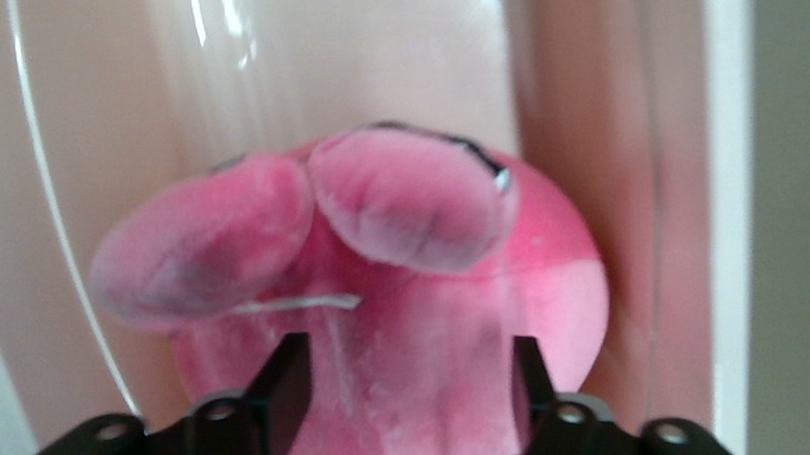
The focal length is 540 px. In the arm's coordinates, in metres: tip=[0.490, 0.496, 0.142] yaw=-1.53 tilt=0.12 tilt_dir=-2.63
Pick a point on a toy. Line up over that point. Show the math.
Toy: at (419, 291)
Where the gripper would land: (414, 347)
Error right in the image ≈ 0.002 m
Error up in the image ≈ 0.018 m
Image right, in the arm's axes = (cos(yaw), sin(yaw)) = (cos(-1.53), sin(-1.53)) = (0.041, -0.999)
Image up, in the arm's axes = (-sin(yaw), cos(yaw)) = (0.999, 0.041)
Move = error right × image right + error up × image up = 0.002 × (0.041, -0.999) + 0.018 × (0.999, 0.041) = (0.018, -0.001) m
New position = tip + move = (0.490, 0.496) + (0.018, -0.001) = (0.508, 0.495) m
Distance to move = √(0.018² + (-0.001)²) = 0.018 m
Lined up already (within 0.02 m)? 0.018 < 0.02, so yes
